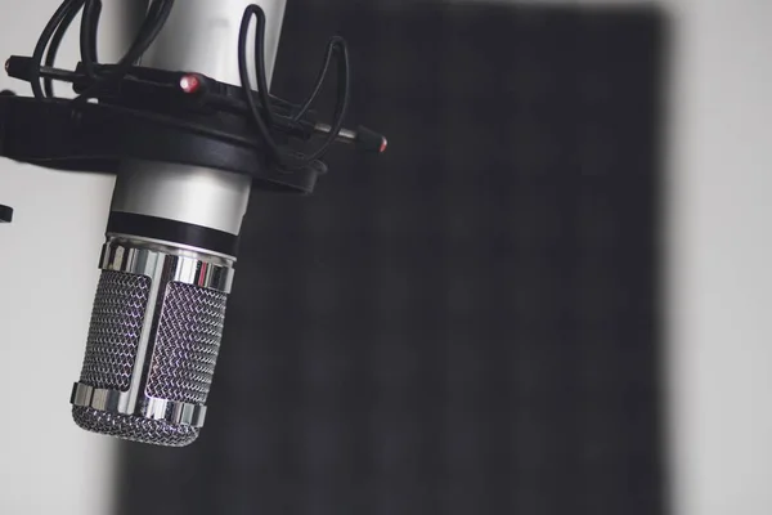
Find the real distance, not the image one, between the microphone grille seen at (134, 428) and the black band on microphone seen at (173, 232). (in m)
0.075 metres

Please tell me the depth of the microphone grille seen at (134, 428) as seen from the camera. (in m)
0.611 metres

Between the surface at (142, 298) and the surface at (143, 410), how far is it? (in m)
0.045 metres

Camera distance of the black band on microphone? (in m)
0.614 metres

Give the 3D distance separating the surface at (201, 10) and the surface at (206, 345). (in m)
0.135 metres

